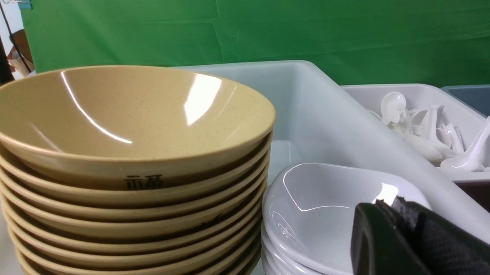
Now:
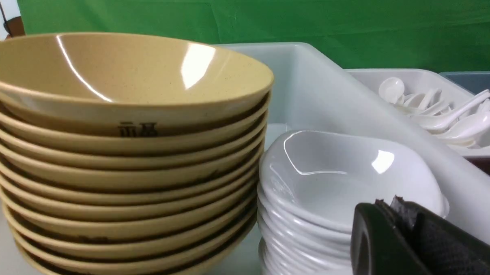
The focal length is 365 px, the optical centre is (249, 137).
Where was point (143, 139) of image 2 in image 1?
[149, 191]
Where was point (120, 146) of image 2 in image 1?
[127, 198]
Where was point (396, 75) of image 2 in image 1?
[398, 90]
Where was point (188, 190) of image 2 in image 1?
[193, 236]
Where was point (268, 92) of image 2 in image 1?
[270, 131]
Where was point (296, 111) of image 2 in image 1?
[299, 129]
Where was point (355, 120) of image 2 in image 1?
[357, 145]
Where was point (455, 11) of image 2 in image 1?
[456, 26]
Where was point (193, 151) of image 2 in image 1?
[197, 198]
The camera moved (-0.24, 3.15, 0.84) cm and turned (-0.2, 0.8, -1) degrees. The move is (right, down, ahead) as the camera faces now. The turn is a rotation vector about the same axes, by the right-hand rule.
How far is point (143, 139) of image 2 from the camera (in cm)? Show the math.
Same point in image 1: (149, 191)
Lens distortion: small
With the camera's turn undone = (149, 191) rotated by (0.2, -0.8, 1) degrees = (143, 188)
Disparity in y = 188 − 139 = 49 px
Pixels from centre = 188 − 137 = 51 px
Depth = (focal length × move down − pixels from centre × move ahead) / disparity = (365 × 3.15 − 51 × 0.84) / 49 = (1149.75 − 42.84) / 49 = 1106.91 / 49 = 22.6 cm
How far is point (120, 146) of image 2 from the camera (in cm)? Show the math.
Same point in image 1: (127, 198)
Lens distortion: small
With the camera's turn undone = (127, 198) rotated by (0.2, -0.8, 1) degrees = (120, 195)
Disparity in y = 195 − 146 = 49 px
Pixels from centre = 195 − 137 = 58 px
Depth = (focal length × move down − pixels from centre × move ahead) / disparity = (365 × 3.15 − 58 × 0.84) / 49 = (1149.75 − 48.72) / 49 = 1101.03 / 49 = 22.5 cm
